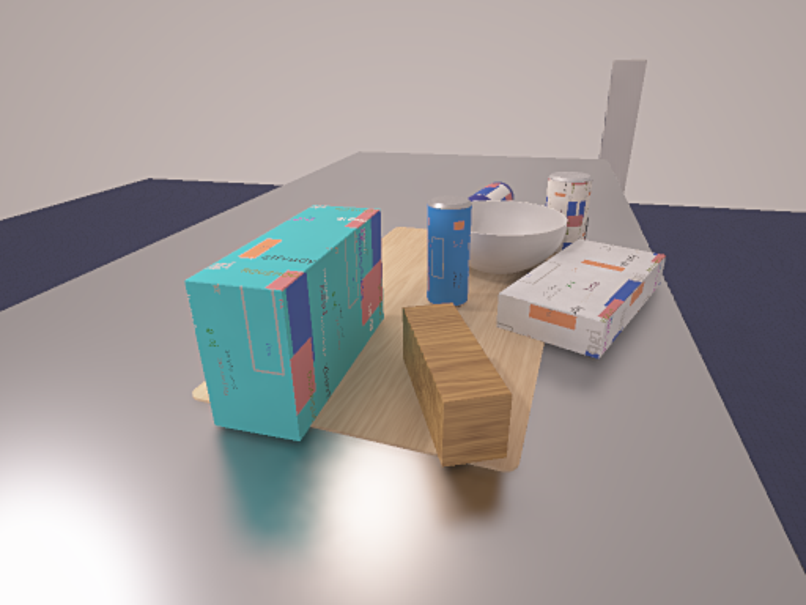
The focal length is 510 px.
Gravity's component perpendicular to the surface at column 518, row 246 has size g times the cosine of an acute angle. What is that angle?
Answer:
82 deg
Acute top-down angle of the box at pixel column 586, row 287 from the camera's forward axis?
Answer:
38 deg
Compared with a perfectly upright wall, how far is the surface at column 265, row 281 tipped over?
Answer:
88 deg
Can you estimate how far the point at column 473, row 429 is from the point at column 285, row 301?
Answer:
16.9 centimeters
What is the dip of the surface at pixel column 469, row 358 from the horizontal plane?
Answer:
0 deg
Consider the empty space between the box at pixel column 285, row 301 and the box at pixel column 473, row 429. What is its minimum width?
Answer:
4.8 centimeters
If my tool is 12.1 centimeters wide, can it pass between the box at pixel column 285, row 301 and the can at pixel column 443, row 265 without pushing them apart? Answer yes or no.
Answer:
no
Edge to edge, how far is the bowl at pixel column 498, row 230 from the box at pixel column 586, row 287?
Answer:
1.0 centimeters
